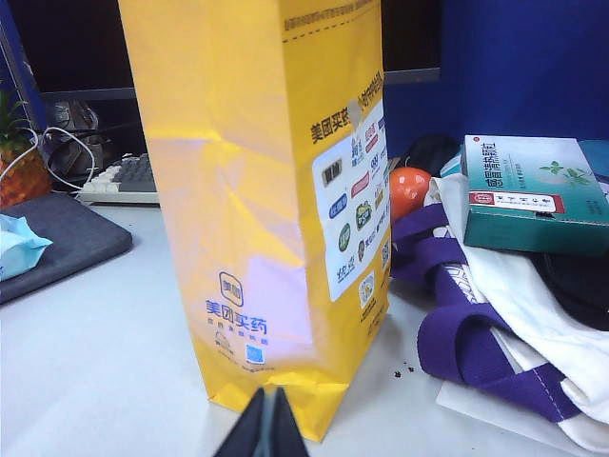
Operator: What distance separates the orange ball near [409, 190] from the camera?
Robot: around 50.2 centimetres
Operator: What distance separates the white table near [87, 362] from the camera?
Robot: around 38.4 centimetres
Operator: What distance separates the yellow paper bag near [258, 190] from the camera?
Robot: around 21.1 centimetres
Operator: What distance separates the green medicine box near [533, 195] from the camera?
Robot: around 36.2 centimetres
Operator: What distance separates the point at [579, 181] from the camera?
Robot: around 37.4 centimetres
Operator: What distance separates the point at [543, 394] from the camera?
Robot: around 27.1 centimetres
